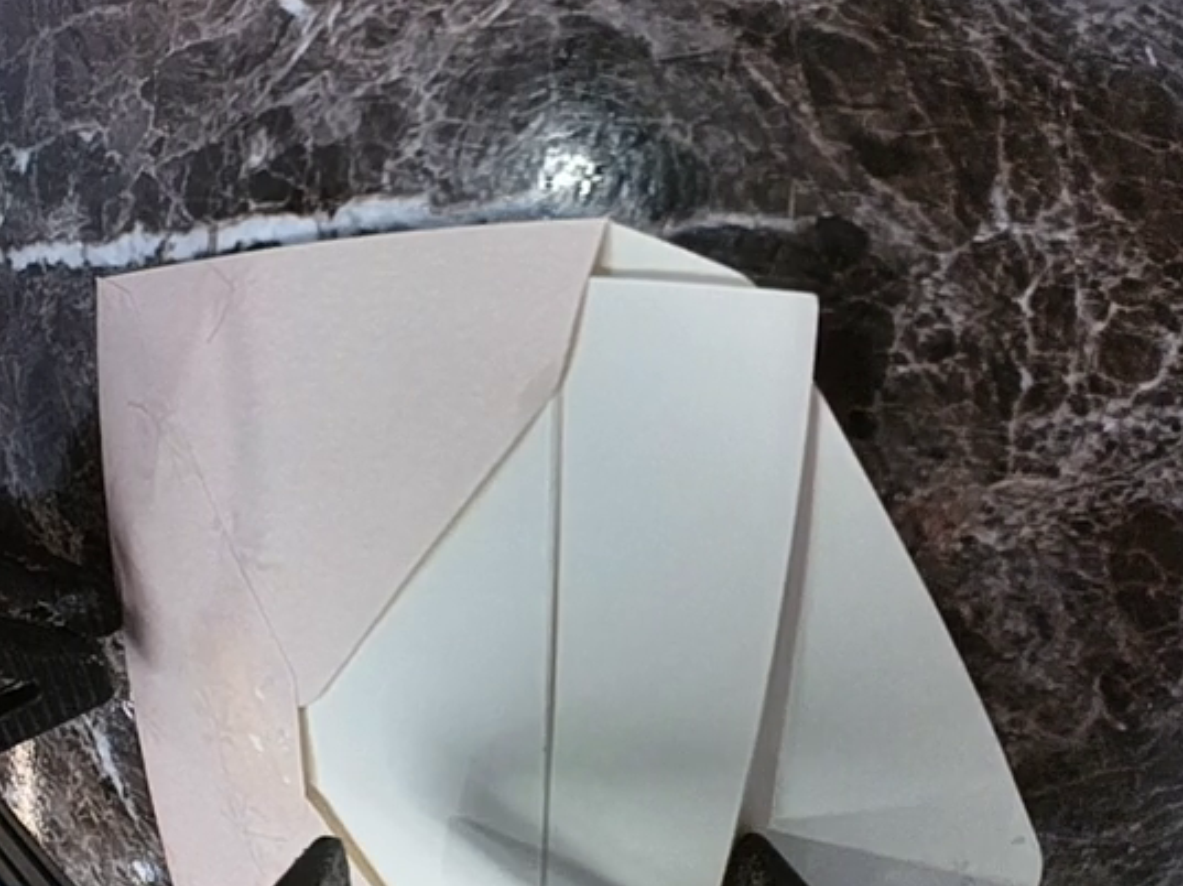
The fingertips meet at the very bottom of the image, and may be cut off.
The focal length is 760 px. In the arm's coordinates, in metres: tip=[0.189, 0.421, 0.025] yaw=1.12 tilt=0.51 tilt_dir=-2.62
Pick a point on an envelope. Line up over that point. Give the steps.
Envelope: pixel (523, 589)
Spot straight below the gripper: (563, 839)
Gap right in the picture ≈ -0.007 m
Gap up in the picture ≈ 0.037 m
Picture right, in the arm's axes = (cos(yaw), sin(yaw)) = (cos(1.12), sin(1.12)) = (0.436, 0.900)
Picture up, in the arm's axes = (-sin(yaw), cos(yaw)) = (-0.900, 0.436)
Move = gap right × picture right + gap up × picture up = -0.007 × (0.436, 0.900) + 0.037 × (-0.900, 0.436) = (-0.036, 0.010) m
Goal = tip + move = (0.189, 0.421) + (-0.036, 0.010) = (0.153, 0.431) m
Length of the move = √((-0.036)² + 0.010²) = 0.037 m
Lined up to begin with (within 0.02 m)? 0.037 ≥ 0.02, so no
